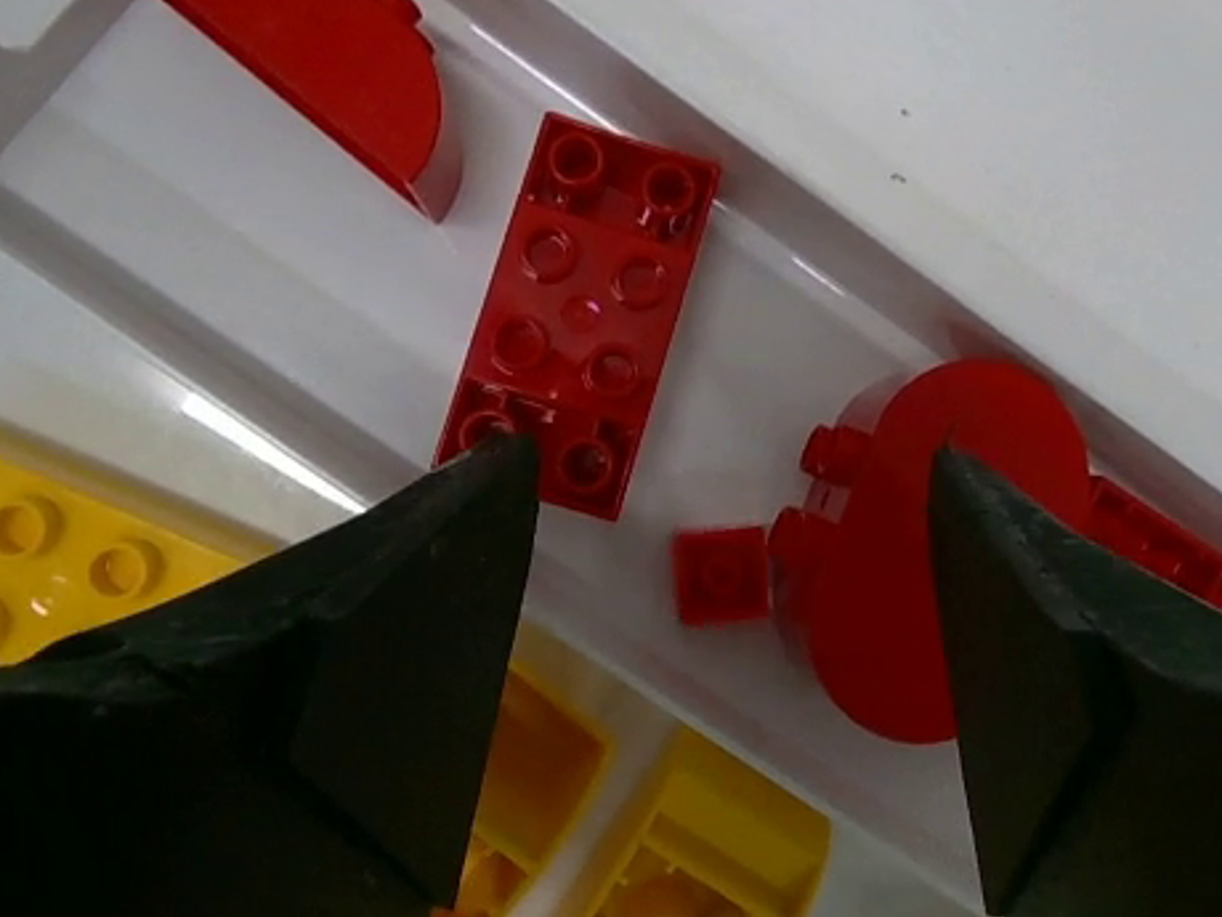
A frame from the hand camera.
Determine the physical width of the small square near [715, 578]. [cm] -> ~1.7 centimeters
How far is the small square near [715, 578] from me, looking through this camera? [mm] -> ~184 millimeters
